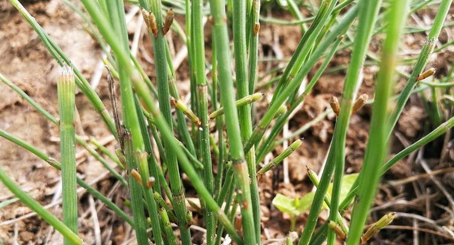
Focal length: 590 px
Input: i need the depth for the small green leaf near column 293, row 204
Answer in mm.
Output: Maybe 246mm.
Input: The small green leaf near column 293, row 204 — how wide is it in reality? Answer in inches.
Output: Approximately 0.3in.
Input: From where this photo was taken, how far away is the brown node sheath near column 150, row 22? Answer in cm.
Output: Looks like 16.5cm.
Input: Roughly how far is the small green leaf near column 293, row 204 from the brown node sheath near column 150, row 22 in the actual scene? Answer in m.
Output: The distance is about 0.113m.
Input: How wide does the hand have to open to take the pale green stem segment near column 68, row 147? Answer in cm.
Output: 0.4cm, roughly.
